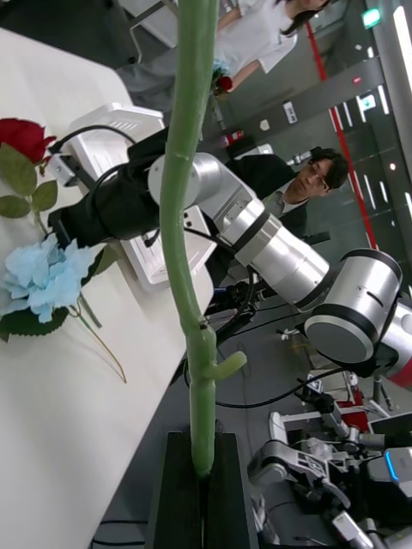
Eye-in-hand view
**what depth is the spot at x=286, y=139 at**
5.05 m

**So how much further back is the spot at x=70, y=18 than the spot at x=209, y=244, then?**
1.46 m

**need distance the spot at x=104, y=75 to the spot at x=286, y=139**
4.69 m

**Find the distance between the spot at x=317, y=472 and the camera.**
1.42 m

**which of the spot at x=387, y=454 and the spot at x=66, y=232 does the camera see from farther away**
the spot at x=387, y=454

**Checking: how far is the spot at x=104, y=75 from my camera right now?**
0.87 m

